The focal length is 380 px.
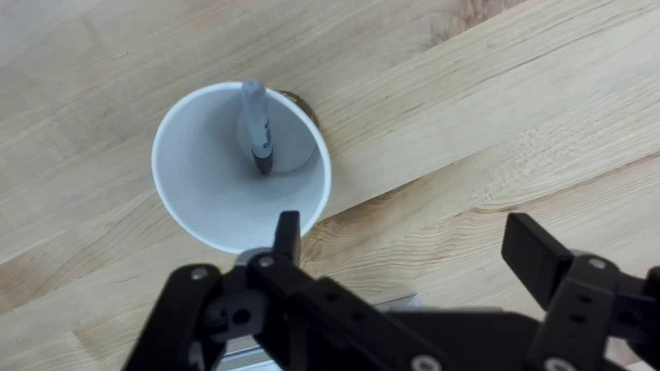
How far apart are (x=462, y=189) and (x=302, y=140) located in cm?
13.2

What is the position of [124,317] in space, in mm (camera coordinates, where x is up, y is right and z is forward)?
(-124, -198, 360)

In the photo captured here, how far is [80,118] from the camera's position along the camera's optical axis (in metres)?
0.29

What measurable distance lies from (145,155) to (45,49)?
0.10 metres

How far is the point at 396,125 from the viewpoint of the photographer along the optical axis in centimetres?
28.4

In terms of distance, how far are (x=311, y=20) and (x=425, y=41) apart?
0.08 meters

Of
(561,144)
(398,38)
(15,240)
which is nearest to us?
(398,38)

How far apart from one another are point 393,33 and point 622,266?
0.884 feet

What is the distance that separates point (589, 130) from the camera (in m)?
0.28

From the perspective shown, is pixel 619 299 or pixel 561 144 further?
pixel 561 144

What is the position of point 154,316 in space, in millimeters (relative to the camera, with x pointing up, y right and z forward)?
(-31, -42, 90)

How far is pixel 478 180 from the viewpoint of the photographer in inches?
11.67

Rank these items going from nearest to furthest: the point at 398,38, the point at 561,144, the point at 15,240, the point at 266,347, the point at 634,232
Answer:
the point at 266,347, the point at 398,38, the point at 561,144, the point at 634,232, the point at 15,240

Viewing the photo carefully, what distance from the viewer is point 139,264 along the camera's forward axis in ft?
1.11

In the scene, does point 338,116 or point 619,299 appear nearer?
point 619,299

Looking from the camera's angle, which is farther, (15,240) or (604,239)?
(15,240)

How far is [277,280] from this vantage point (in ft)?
0.34

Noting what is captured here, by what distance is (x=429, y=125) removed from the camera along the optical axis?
284 millimetres

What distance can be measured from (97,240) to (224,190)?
0.564 feet

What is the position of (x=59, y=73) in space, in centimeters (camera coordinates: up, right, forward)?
(8.4, -20.3, 28.2)

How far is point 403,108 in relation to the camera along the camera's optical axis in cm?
28.0

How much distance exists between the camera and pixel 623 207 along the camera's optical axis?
299mm

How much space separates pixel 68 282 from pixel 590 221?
0.46 meters
